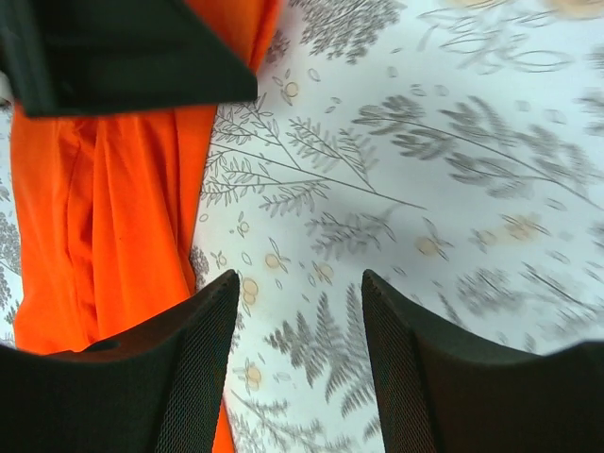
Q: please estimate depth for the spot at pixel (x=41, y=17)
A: 0.114 meters
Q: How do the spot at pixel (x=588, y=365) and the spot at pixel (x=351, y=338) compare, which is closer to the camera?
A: The spot at pixel (x=588, y=365)
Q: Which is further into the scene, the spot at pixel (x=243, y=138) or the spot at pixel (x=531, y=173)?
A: The spot at pixel (x=243, y=138)
